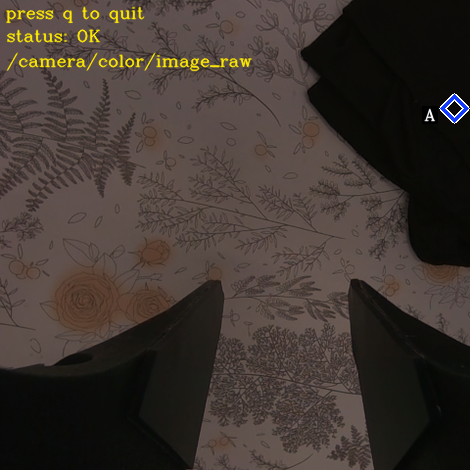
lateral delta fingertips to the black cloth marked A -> 0.130 metres to the right, more or less.
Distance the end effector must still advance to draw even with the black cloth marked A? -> Around 0.189 metres to go.
